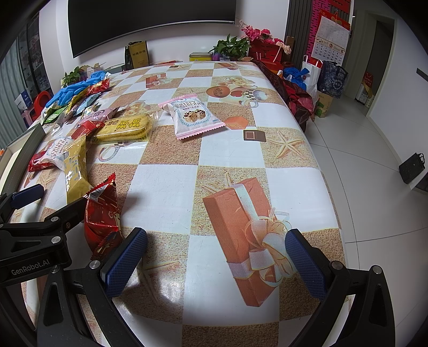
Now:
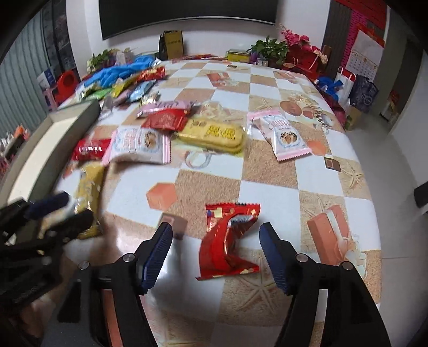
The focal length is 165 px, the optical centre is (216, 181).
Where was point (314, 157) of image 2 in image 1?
[229, 131]
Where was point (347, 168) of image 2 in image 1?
[276, 136]
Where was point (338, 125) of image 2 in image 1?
[274, 98]
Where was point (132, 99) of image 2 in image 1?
[77, 112]
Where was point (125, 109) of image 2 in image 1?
[72, 123]
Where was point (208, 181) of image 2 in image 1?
[111, 170]
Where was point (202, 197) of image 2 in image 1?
hidden
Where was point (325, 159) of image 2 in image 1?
[245, 131]
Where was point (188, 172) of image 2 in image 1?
[98, 165]
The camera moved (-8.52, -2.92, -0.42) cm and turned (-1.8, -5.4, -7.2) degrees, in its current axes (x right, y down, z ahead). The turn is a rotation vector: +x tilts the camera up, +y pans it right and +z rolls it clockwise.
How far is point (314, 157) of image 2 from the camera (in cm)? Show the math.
Match in image 1: (229, 131)
Lens distortion: too large to triangulate
Estimated depth ≈ 18.2 cm
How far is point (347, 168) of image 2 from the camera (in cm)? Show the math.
Match in image 1: (276, 136)
Lens distortion: too large to triangulate
Estimated depth ≈ 17.2 cm
